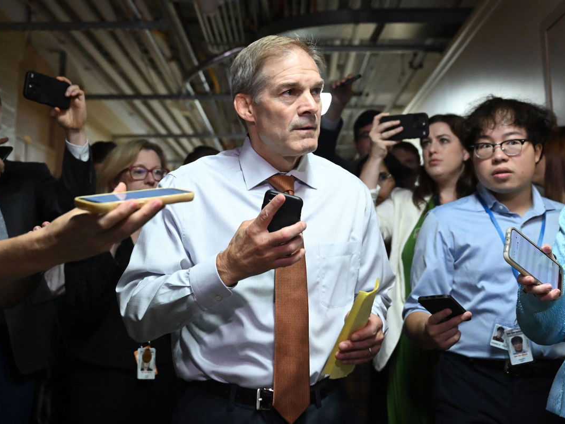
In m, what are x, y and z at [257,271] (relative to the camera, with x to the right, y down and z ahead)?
(-0.06, 0.14, 1.33)

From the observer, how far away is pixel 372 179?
2803mm

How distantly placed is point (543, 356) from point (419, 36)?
14.0 ft

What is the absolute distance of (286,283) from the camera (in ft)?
5.03

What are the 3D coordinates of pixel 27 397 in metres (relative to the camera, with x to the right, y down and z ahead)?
(-1.04, 0.76, 2.26)

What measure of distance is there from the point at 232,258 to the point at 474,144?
1.33m

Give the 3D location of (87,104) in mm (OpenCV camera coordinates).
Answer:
(-2646, -1464, 7522)

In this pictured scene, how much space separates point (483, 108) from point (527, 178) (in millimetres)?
349

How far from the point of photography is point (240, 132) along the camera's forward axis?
907cm

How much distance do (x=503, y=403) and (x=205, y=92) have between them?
601 centimetres

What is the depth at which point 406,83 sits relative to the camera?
22.3 ft

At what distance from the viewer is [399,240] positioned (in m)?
2.78

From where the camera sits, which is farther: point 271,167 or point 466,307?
point 466,307

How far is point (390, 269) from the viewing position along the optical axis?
6.08ft

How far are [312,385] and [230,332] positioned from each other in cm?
27

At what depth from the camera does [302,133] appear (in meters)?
1.67

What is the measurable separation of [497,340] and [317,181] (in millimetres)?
870

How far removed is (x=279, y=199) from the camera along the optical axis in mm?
1210

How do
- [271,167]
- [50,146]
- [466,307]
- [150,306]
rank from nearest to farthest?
[150,306] → [271,167] → [466,307] → [50,146]

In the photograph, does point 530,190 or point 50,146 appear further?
point 50,146

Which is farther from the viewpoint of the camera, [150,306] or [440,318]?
[440,318]

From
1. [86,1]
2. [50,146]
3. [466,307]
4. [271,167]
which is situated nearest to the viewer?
[271,167]

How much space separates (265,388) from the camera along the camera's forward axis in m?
1.48
